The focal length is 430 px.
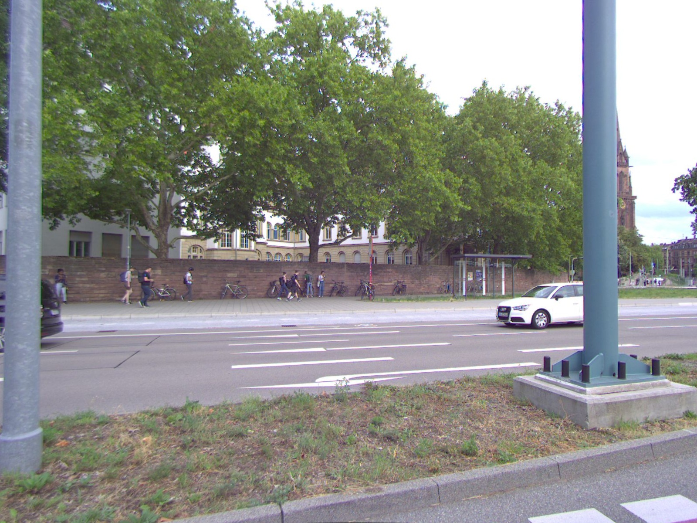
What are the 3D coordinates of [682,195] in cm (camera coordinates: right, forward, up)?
(3005, 3785, 567)

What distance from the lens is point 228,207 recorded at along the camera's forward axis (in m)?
28.3

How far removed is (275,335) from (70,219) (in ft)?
66.7

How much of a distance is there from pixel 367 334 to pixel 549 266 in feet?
131

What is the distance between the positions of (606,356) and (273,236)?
6394 cm

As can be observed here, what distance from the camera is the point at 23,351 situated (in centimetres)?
901

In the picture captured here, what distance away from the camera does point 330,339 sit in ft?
34.2

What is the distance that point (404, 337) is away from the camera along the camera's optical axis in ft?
35.4

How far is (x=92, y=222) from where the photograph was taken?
30114 mm

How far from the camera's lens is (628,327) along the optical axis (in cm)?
1211

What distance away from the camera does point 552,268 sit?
4562cm

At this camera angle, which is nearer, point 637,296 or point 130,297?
point 130,297

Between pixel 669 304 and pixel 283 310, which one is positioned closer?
pixel 283 310

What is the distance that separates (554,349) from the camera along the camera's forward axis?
8437 millimetres

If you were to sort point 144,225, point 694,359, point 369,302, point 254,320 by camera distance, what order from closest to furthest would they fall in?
point 694,359
point 254,320
point 369,302
point 144,225

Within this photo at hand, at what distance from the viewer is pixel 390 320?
1562 cm

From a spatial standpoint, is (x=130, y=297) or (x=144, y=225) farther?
(x=144, y=225)

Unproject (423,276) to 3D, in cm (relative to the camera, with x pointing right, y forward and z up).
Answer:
(597, 3409, -114)

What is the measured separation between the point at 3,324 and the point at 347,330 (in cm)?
974

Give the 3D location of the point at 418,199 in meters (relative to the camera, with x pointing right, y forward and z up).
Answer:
(4.55, 27.79, 3.84)

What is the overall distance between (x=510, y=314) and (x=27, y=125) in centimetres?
1373

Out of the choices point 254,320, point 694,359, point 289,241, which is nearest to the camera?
point 694,359

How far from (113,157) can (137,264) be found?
5.88 metres
